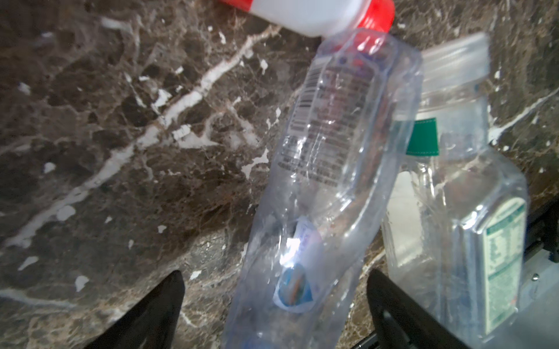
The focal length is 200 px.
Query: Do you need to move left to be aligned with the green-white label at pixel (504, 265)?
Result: No.
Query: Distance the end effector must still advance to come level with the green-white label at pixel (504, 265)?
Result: Approximately 6 mm.
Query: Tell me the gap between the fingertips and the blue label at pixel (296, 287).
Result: Approximately 21 mm.
